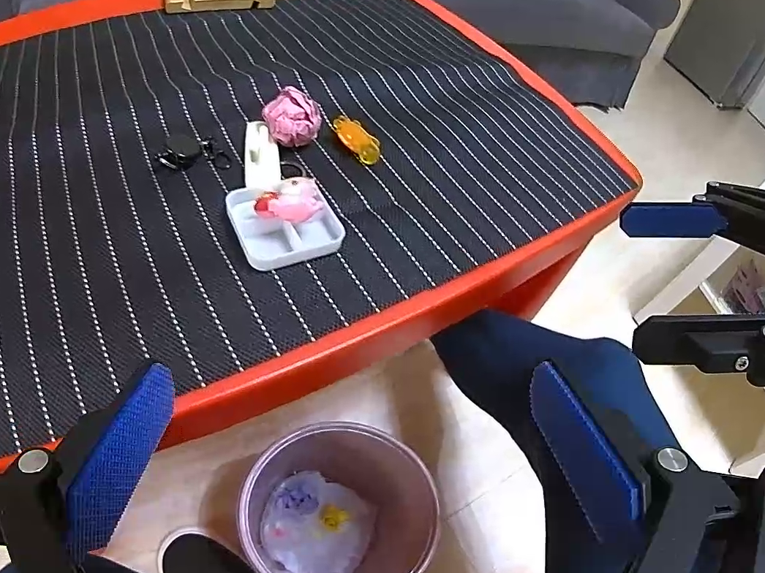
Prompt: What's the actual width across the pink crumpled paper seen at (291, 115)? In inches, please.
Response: roughly 1.6 inches

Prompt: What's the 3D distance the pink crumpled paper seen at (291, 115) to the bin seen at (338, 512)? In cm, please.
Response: Looks like 51.7 centimetres.

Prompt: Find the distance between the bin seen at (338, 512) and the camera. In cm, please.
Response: The bin seen at (338, 512) sits about 53.7 centimetres away.

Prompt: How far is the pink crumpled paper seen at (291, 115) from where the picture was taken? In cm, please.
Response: I'd say 29.3 centimetres.

